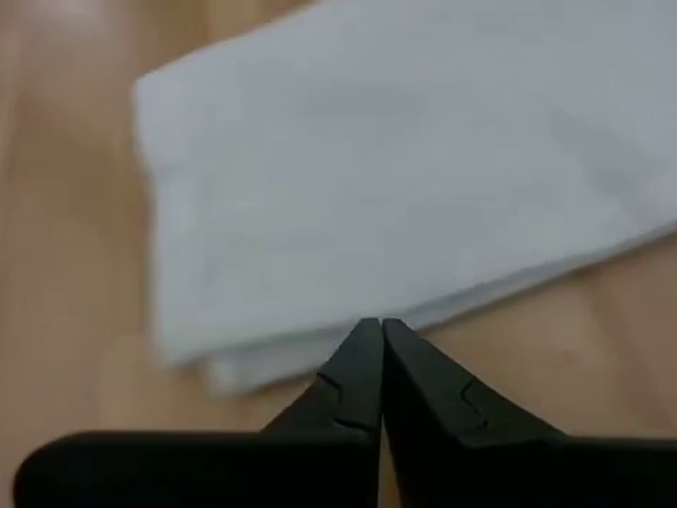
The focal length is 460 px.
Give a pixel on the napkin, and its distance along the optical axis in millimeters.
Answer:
(452,184), 131 millimeters

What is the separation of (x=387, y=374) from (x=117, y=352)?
0.327 feet

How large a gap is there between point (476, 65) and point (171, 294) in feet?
0.39

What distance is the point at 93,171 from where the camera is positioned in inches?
7.06

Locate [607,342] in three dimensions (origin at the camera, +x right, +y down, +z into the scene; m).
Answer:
(0.063, 0.021, 0.107)

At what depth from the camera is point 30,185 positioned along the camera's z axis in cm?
18.9

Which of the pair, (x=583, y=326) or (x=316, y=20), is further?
(x=316, y=20)

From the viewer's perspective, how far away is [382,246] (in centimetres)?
13.0

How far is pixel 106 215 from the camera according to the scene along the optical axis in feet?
0.55

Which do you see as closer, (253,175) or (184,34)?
(253,175)

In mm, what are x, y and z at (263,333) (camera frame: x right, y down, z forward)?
(-21, 22, 128)

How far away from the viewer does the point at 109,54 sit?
20.5cm

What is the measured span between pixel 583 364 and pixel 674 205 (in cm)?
4.6

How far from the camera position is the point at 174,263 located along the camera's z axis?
5.73 inches

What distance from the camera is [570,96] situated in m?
0.13

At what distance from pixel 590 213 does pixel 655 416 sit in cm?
5.0

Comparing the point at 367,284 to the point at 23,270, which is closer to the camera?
the point at 367,284

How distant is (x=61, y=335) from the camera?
15.5 cm
